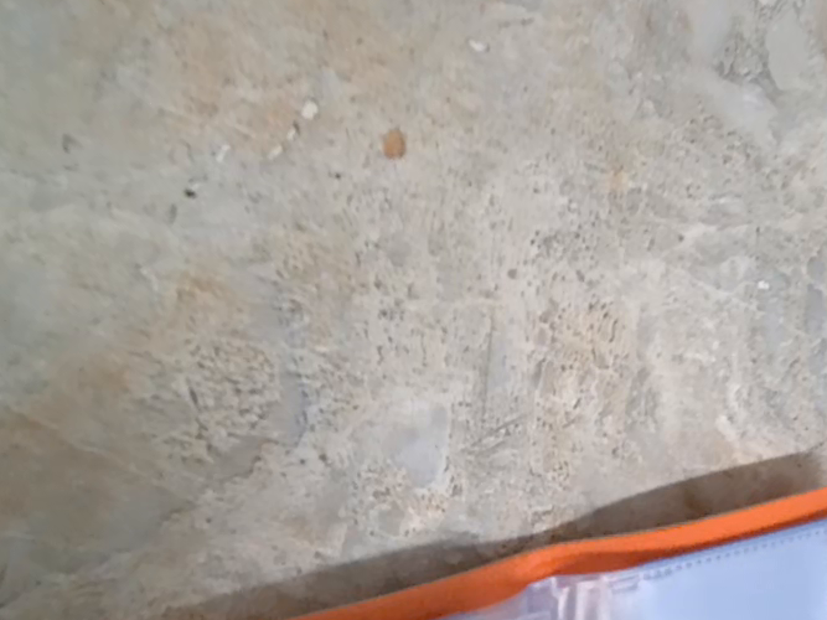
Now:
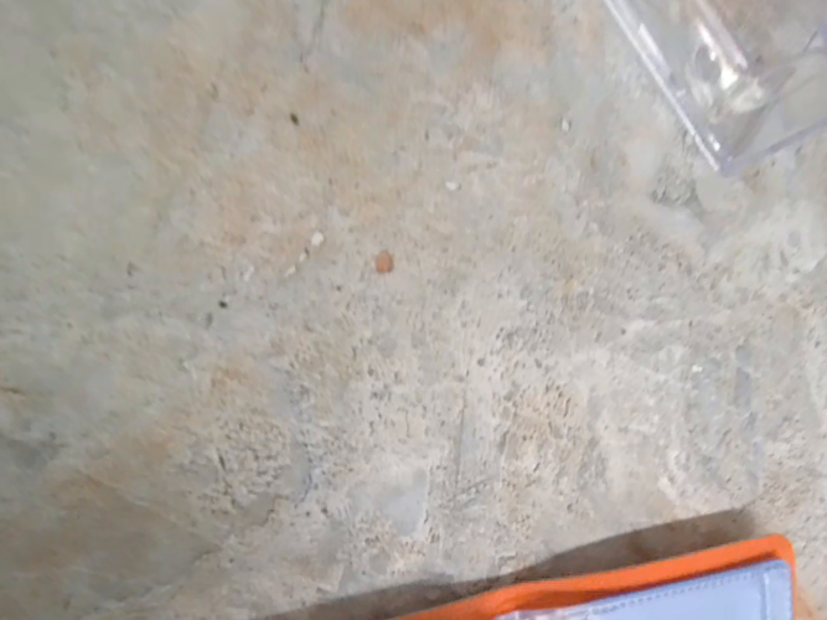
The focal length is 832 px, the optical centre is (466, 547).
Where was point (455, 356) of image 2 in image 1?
[482, 266]
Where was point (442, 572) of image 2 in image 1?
[465, 531]
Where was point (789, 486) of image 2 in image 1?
out of view
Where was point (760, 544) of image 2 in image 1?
out of view
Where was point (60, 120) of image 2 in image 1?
out of view
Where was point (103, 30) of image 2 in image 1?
out of view
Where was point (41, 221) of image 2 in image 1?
out of view
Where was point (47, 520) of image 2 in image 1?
out of view
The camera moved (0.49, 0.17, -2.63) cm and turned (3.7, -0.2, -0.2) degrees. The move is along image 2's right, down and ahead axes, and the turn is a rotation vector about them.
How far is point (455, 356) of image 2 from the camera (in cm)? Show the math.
In image 1: (482, 266)
Lens distortion: small, but non-square pixels can throw off triangulation
Depth ≈ 15.3 cm
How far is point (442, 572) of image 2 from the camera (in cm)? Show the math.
In image 1: (465, 531)
Lens distortion: small
With the camera's turn undone = (465, 531) rotated by (-3.7, 0.2, 0.2) degrees = (468, 585)
Shift in x = 468 − 442 = 26 px
Pixels from centre = 468 − 466 = 2 px
Depth = (focal length × move right − pixels from centre × move ahead) / shift = (832 × 0.49 − 2 × (-2.63)) / 26 = (407.68 − (-5.26)) / 26 = 412.94 / 26 = 15.9 cm
